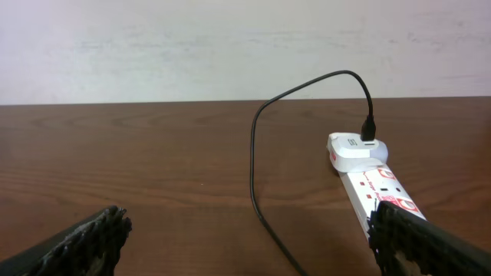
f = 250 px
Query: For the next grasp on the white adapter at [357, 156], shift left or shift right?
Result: right
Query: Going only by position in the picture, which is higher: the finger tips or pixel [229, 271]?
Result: the finger tips
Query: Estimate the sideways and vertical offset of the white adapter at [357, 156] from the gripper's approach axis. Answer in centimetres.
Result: right by 14.5, down by 8.4
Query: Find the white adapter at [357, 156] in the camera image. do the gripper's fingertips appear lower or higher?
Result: lower
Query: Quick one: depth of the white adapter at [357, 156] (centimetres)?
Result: 31.9
